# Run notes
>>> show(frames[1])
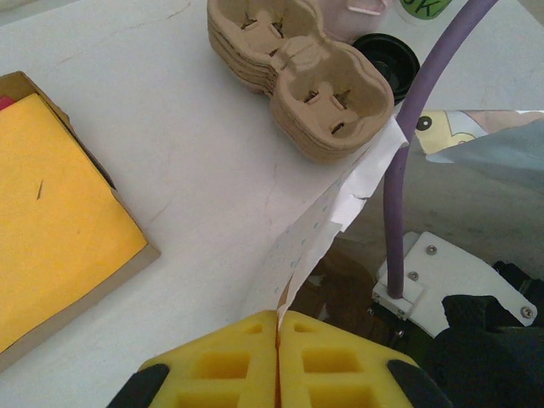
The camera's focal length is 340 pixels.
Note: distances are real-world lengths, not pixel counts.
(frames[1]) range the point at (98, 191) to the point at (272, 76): 20.1 centimeters
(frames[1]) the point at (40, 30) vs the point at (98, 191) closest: The point at (98, 191)
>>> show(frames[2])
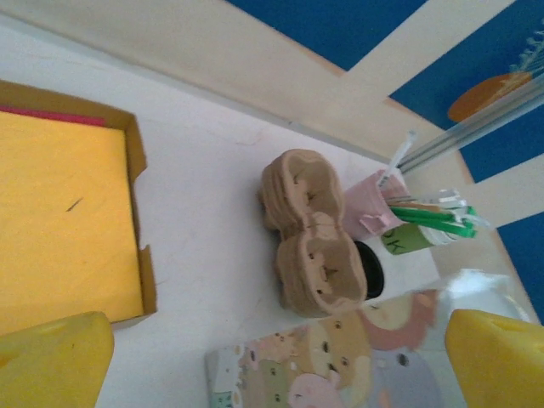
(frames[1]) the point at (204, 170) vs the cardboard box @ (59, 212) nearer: The cardboard box @ (59, 212)
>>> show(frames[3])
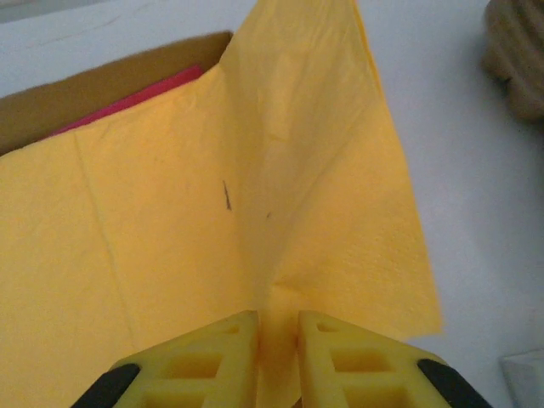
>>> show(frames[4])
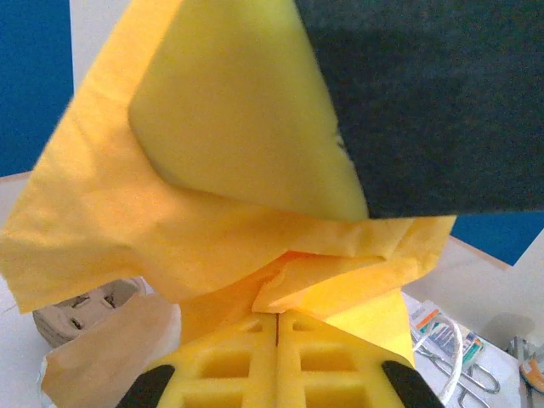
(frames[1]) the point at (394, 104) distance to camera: 40.9 centimeters
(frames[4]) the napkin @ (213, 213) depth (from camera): 6.2 centimeters
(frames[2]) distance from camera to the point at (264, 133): 56.7 centimeters
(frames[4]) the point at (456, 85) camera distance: 3.5 centimeters
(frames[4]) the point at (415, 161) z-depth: 3.8 centimeters
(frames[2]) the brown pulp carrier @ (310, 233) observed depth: 41.4 centimeters
